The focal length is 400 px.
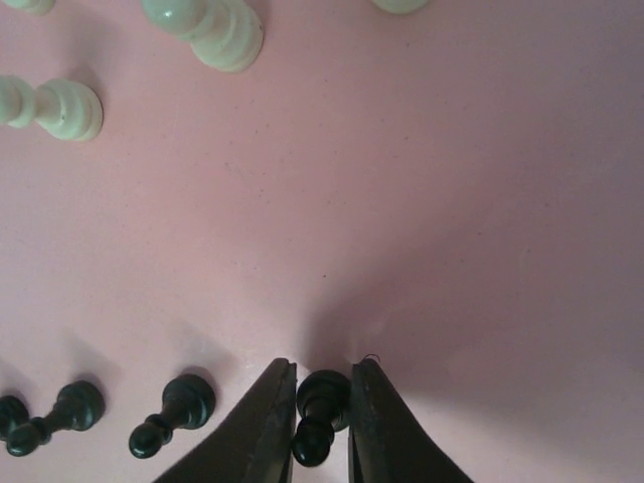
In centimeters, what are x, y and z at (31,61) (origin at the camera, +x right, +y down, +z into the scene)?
(-8.2, -5.1, 11.0)

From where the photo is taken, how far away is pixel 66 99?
0.098 m

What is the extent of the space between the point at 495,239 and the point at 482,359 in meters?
0.028

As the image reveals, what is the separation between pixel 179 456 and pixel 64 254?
7.1 centimetres

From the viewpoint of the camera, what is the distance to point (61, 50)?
0.350 feet

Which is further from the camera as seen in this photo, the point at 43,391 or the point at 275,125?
the point at 43,391

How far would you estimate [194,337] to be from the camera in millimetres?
111

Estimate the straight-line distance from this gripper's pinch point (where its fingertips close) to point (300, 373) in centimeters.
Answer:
1.0

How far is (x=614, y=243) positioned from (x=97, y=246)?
13.0 cm

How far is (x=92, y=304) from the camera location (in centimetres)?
12.0

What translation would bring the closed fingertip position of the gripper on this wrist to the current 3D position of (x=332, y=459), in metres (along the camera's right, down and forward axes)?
(0.002, 0.025, 0.010)

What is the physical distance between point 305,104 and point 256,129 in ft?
0.045

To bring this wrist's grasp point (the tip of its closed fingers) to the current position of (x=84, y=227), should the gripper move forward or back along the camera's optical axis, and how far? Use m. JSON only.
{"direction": "forward", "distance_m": 0.020}

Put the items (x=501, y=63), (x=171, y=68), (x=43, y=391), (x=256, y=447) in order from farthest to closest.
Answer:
(x=43, y=391) > (x=171, y=68) > (x=501, y=63) > (x=256, y=447)

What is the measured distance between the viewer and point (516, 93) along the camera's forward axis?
0.078m

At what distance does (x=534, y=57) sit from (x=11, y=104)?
4.38 inches

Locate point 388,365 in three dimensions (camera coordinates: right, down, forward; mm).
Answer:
(16, 31, 96)

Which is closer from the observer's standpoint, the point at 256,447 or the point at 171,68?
the point at 256,447

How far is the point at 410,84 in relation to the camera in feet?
0.275

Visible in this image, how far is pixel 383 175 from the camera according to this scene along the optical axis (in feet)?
0.291

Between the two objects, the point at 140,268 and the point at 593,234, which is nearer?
the point at 593,234

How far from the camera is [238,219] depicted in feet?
0.330

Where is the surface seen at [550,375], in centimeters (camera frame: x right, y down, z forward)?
(5.0, 3.0, 8.6)

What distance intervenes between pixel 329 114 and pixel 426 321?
0.053 meters

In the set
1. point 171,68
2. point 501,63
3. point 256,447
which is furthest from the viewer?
point 171,68

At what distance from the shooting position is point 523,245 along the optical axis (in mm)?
83

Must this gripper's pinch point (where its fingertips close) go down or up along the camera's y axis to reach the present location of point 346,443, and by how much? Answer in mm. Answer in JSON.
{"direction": "down", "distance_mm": 20}
